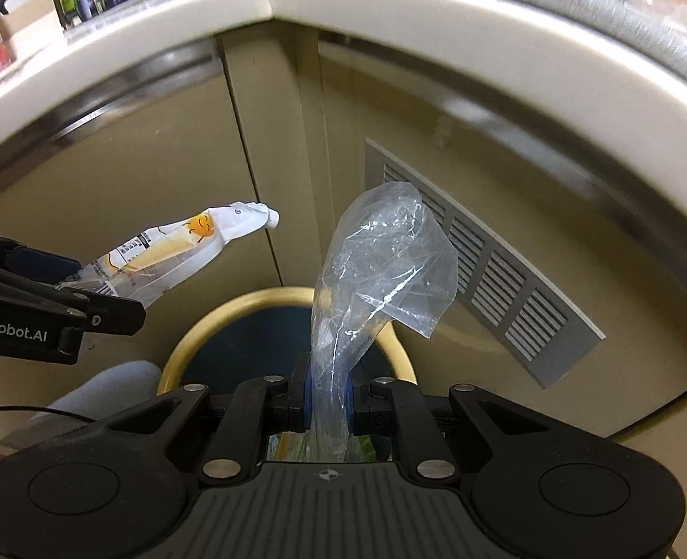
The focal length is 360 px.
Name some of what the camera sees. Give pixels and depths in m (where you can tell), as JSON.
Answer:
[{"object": "grey vent grille", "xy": [493, 263], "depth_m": 0.226}, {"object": "crumpled clear plastic bag", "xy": [382, 263]}]

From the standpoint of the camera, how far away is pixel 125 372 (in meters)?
0.367

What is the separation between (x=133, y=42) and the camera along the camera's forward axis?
196 mm

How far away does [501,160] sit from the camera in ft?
0.583

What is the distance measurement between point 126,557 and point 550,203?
203 mm

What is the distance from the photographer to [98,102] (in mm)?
214

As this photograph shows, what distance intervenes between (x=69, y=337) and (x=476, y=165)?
0.743ft

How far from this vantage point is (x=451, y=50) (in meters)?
0.142

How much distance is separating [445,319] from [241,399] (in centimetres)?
26.0

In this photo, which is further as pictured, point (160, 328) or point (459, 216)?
point (160, 328)

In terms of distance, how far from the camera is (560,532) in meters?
0.037

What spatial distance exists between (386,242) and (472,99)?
102 millimetres

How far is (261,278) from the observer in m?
0.483

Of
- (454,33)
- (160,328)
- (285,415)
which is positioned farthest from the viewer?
(160,328)

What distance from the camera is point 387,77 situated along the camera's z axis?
0.699 ft

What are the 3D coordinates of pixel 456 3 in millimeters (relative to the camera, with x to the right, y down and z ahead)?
(52, -123, 122)

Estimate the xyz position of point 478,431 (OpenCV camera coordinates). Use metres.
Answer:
(0.028, 0.032, 0.068)

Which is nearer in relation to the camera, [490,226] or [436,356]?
[490,226]
